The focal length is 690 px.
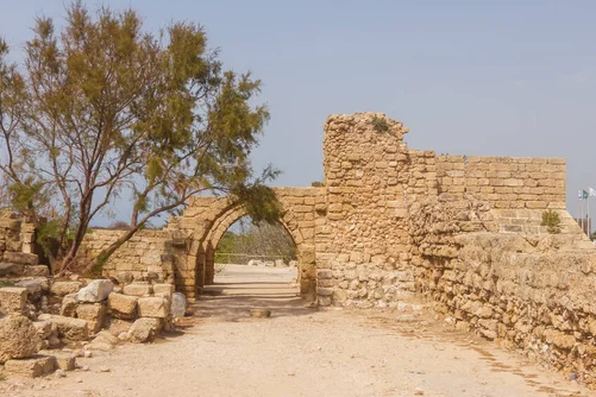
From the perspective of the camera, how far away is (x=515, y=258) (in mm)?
9210

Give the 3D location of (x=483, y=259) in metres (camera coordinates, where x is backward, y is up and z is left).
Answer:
(-10.35, -0.91, -2.76)

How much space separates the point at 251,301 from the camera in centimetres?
1741

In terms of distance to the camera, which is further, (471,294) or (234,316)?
(234,316)

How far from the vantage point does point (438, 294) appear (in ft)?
42.8

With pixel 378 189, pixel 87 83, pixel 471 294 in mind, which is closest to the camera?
pixel 471 294

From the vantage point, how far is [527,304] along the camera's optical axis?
8581mm

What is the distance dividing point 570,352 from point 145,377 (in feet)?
14.7

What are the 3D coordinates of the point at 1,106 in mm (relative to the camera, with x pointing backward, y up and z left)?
(-14487, 1931, 6206)

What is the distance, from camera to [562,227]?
609 inches

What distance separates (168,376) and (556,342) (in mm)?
4233

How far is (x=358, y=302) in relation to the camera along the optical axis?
15162 mm

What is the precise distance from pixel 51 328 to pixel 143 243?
8782 mm

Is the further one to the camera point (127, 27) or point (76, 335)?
point (127, 27)

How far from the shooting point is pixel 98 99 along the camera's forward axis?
13.5 meters

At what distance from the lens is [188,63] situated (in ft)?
45.8

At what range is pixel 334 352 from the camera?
9.31 m

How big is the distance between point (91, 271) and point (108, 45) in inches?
194

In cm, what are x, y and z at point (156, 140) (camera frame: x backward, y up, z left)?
(-1390, 116, 284)

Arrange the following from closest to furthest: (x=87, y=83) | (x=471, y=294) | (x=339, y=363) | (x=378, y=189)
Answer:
(x=339, y=363)
(x=471, y=294)
(x=87, y=83)
(x=378, y=189)

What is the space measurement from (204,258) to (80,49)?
8.25 meters

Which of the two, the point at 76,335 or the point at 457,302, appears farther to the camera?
the point at 457,302

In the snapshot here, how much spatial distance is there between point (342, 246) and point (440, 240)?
3252 mm
